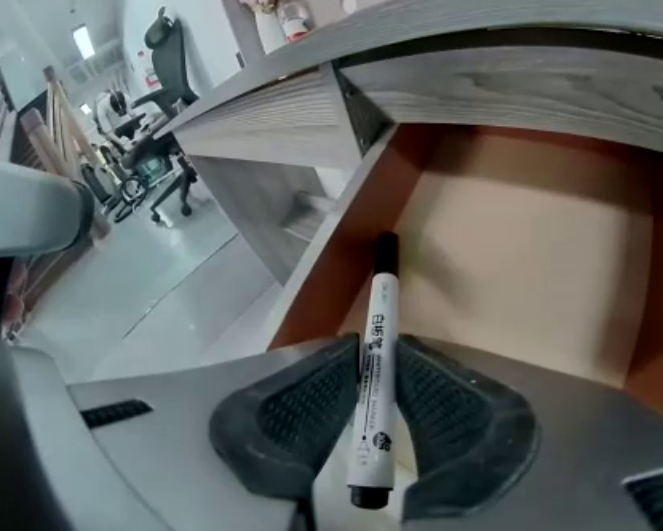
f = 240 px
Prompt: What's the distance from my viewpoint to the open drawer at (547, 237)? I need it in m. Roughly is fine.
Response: 0.11

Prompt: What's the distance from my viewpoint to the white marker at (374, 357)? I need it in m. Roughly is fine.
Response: 0.12

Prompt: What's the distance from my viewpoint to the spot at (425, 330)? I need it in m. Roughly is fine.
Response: 0.14

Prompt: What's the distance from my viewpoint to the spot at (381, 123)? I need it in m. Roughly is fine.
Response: 0.13

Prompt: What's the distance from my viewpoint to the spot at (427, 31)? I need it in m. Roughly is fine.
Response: 0.04

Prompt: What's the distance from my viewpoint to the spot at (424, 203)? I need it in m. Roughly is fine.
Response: 0.17

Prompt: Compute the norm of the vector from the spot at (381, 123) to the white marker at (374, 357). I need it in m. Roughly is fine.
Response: 0.14

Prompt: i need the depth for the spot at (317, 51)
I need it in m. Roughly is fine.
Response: 0.06

